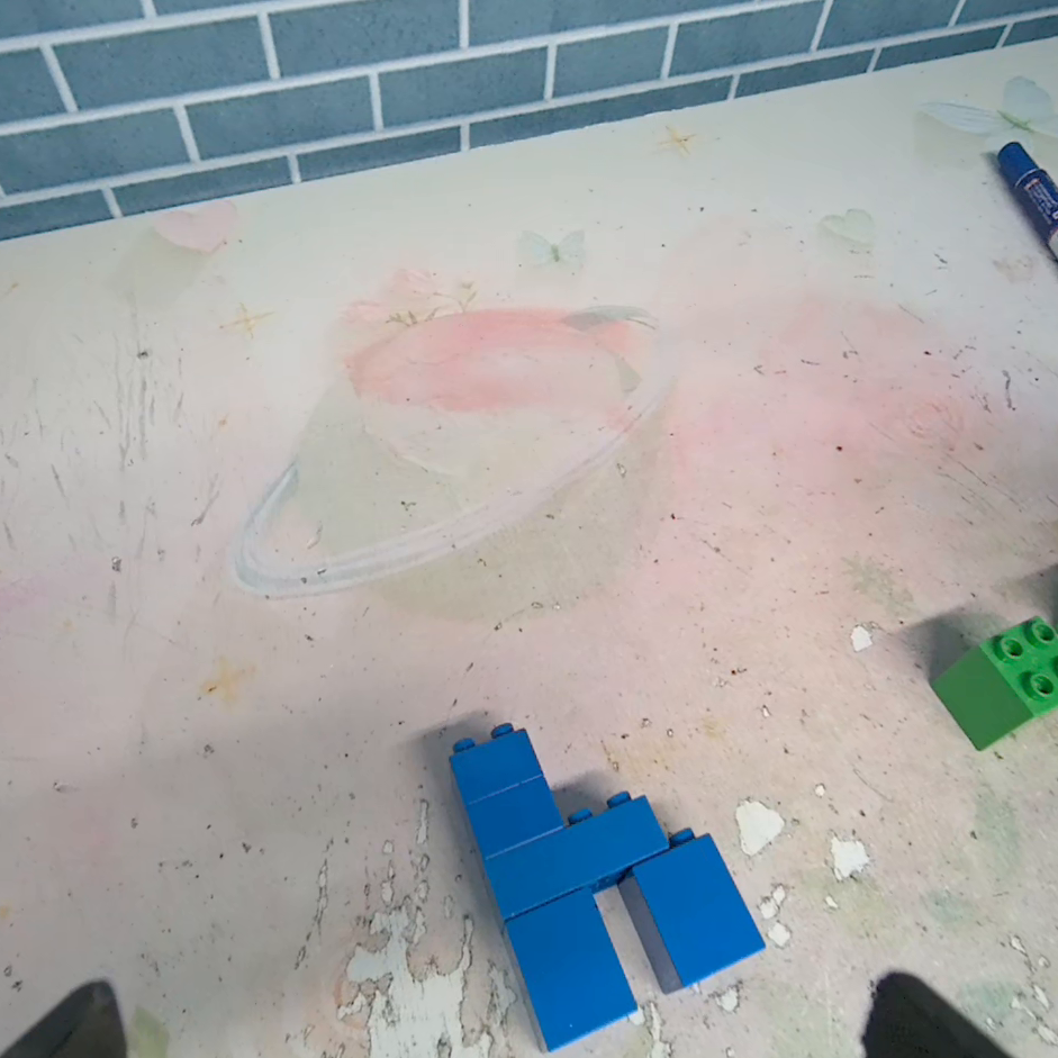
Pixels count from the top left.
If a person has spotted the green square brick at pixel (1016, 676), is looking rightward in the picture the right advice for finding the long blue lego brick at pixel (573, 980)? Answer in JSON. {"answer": "no"}
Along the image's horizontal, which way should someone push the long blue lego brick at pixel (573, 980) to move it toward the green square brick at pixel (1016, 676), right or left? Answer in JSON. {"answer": "right"}
